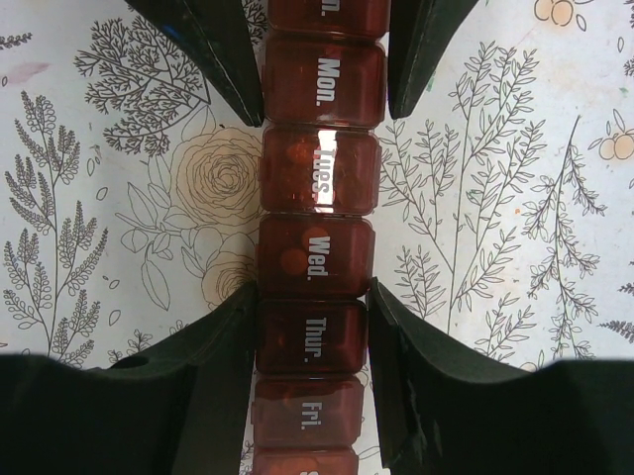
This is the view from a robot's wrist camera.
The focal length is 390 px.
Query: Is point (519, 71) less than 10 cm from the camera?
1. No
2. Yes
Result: 1.
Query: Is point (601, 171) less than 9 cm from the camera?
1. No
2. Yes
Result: 1.
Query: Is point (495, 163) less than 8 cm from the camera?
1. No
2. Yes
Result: 1.
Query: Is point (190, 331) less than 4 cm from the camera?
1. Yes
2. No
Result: 2.
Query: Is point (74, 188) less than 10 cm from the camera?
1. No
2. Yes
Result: 1.
